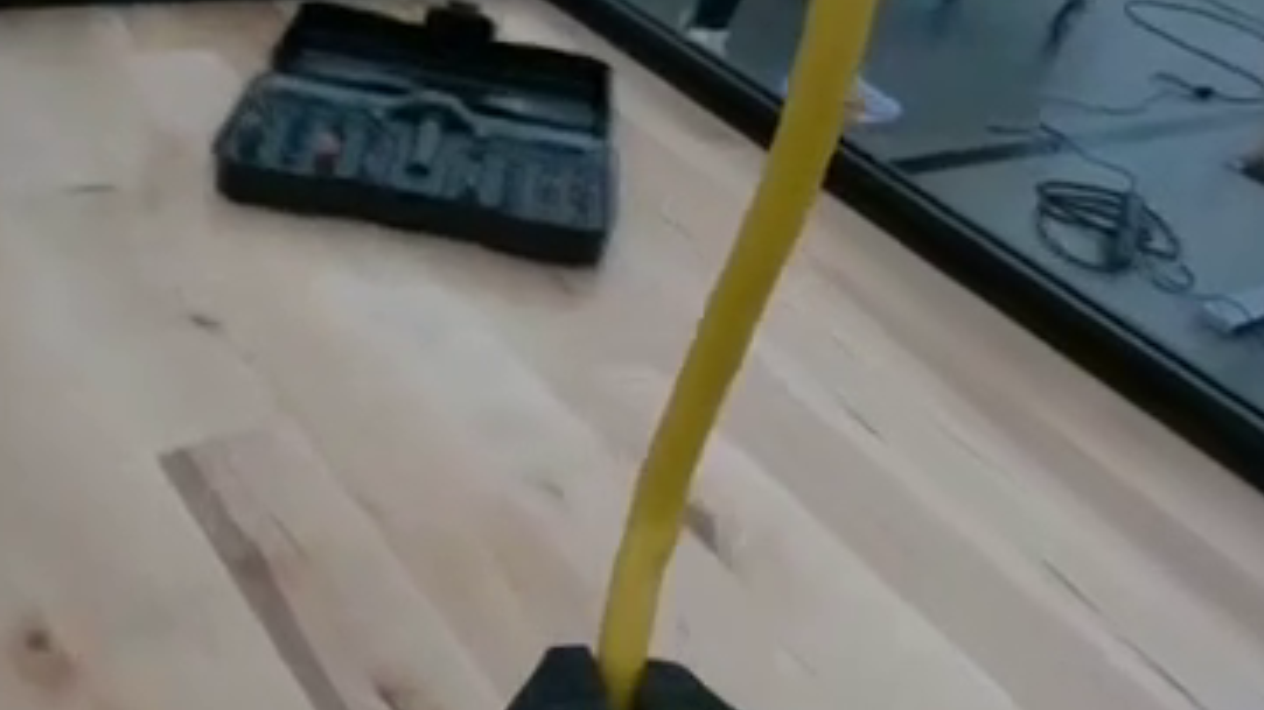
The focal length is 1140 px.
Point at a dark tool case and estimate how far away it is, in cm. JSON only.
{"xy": [418, 124], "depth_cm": 47.3}
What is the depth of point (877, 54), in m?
3.064
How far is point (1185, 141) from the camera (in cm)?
297.8
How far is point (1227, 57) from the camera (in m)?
3.508
